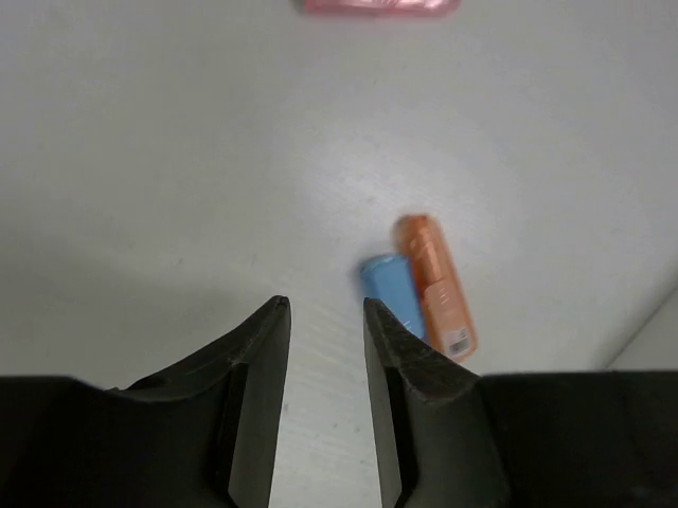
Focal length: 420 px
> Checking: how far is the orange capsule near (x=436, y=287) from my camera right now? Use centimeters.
22
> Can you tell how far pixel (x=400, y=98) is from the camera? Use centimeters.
21
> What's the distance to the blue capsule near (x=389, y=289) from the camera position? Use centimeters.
21
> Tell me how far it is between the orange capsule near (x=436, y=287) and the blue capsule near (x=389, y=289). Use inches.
1
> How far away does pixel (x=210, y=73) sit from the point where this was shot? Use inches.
7
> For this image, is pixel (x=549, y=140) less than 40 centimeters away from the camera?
yes
